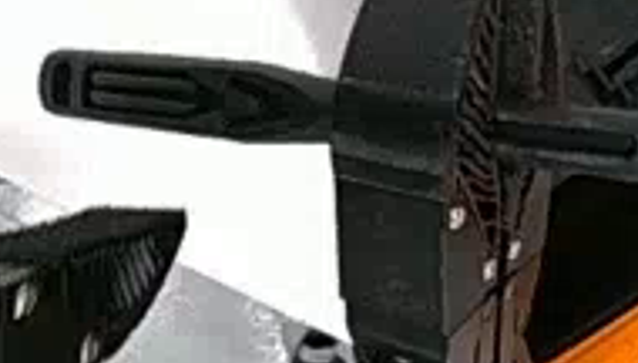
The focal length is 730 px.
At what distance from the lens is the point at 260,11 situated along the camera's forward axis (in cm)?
38.4

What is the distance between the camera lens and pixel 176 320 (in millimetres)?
2040

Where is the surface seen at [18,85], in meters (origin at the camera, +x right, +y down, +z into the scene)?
(-0.147, -0.049, 0.381)

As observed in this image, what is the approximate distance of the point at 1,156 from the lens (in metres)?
0.412

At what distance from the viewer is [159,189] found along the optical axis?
1.518 feet

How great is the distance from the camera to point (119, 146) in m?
0.428

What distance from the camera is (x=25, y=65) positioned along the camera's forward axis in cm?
37.4

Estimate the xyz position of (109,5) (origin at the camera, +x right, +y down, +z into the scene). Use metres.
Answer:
(-0.100, -0.086, 0.359)

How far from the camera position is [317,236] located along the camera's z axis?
54.4cm

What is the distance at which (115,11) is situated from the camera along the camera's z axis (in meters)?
0.362

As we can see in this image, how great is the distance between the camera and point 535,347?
0.458m

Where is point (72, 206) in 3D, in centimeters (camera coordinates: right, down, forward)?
(-14.2, 1.3, 45.4)
